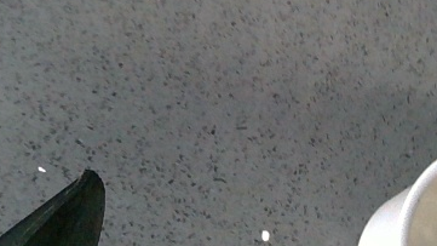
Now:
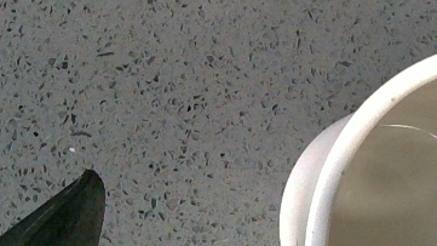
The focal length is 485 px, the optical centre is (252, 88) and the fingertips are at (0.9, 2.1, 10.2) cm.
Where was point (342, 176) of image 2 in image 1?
[410, 222]
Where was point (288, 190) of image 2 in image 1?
[363, 237]
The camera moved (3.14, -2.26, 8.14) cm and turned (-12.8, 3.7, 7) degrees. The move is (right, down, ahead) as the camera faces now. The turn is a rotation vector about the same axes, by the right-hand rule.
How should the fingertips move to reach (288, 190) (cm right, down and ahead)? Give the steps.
Match in image 1: (363, 237)
Lens distortion: small
Corrected for the turn = (363, 237) rotated by (12.8, -3.7, -7) degrees = (337, 112)
Shift in y = 112 - 190 = -78 px
Pixels from centre = 112 - 88 = 24 px
Depth = (focal length * move down - pixels from centre * move ahead) / shift = (485 * (-2.26) - 24 * 8.14) / (-78) = (-1096.1 - 195.36) / (-78) = -1291.46 / (-78) = 16.6 cm
Right of the camera = (x - centre x) * depth / focal length = (288 - 252) * 16.6 / 485 = 1.2 cm
Down from the camera = (y - centre y) * depth / focal length = (190 - 88) * 16.6 / 485 = 3.5 cm
From the fingertips = (right, down, depth) - fingertips = (1.2, 3.5, 16.6) - (0.9, 2.1, 10.2) = (0.3, 1.4, 6.4) cm
Between the fingers? no
